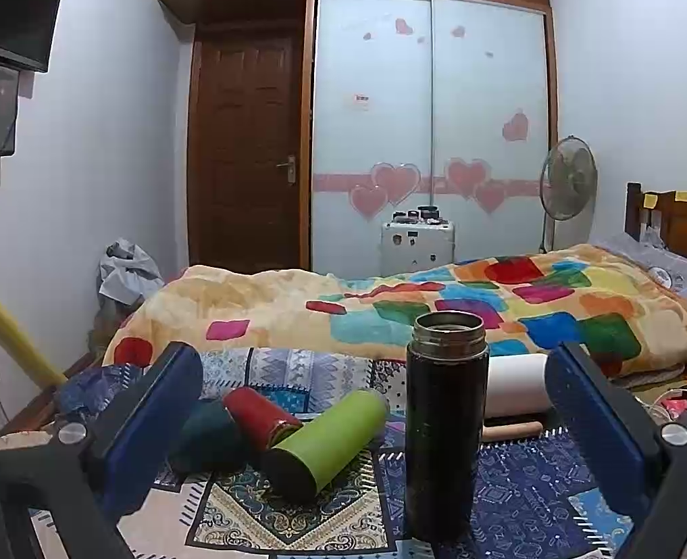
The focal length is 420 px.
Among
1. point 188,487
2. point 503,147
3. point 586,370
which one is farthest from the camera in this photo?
point 503,147

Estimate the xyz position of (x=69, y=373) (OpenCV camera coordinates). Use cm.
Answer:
(-118.0, 44.0, 147.7)

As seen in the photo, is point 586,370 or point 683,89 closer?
point 586,370

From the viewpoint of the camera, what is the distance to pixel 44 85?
46.56 inches

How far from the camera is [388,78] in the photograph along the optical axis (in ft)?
7.113

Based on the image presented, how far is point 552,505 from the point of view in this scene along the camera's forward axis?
0.336 metres

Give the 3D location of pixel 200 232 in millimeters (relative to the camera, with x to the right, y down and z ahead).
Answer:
(-1069, -325, 2957)

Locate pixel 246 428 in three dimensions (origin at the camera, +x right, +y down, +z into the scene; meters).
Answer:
(-0.114, 0.175, 0.453)

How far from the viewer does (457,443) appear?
11.43 inches

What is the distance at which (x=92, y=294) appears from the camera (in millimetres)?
1730

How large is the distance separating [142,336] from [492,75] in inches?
90.53

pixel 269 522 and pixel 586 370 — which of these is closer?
pixel 586 370

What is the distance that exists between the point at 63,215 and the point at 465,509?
1.786 metres

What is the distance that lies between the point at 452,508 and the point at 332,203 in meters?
2.136

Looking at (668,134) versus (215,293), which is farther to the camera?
(668,134)

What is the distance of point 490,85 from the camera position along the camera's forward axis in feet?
7.106

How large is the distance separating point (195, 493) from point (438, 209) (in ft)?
7.157

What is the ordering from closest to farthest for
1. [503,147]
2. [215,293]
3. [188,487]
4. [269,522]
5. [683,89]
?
[269,522], [188,487], [215,293], [683,89], [503,147]

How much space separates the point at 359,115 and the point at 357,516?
86.48 inches

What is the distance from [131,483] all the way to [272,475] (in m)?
0.350

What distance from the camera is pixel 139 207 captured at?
225.2 centimetres

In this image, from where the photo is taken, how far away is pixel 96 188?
1.731m

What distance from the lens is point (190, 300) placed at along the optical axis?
96.2 cm
